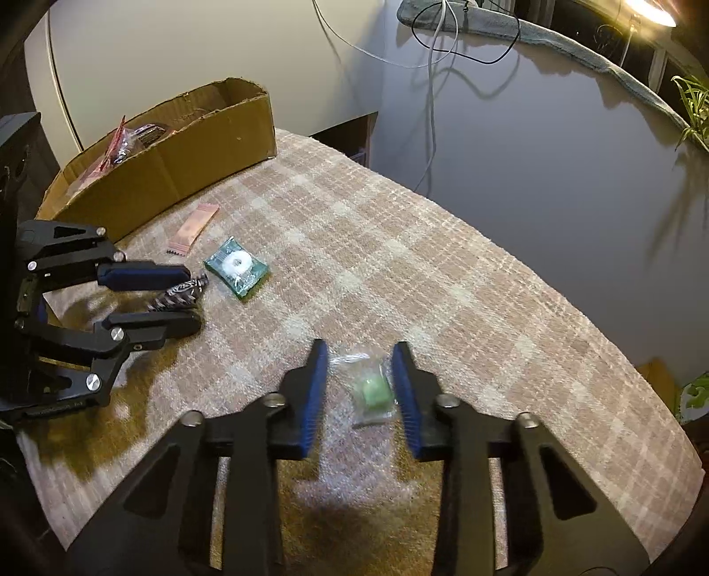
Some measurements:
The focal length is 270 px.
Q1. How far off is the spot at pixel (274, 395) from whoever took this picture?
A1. 0.079 metres

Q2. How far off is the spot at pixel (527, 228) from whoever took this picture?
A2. 0.508 metres

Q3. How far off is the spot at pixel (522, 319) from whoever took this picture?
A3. 0.139 metres

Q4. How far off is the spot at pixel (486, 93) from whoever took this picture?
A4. 0.397 metres

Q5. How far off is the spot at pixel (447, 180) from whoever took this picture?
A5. 0.600 metres

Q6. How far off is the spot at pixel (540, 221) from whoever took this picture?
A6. 0.475 metres

